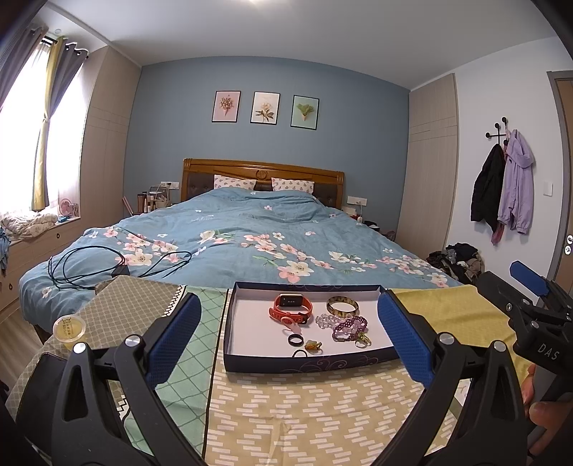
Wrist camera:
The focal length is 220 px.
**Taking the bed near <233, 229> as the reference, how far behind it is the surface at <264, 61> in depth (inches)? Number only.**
42.4

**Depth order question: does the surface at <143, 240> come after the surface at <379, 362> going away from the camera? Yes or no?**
Yes.

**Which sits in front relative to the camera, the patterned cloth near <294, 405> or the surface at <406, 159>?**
patterned cloth near <294, 405>

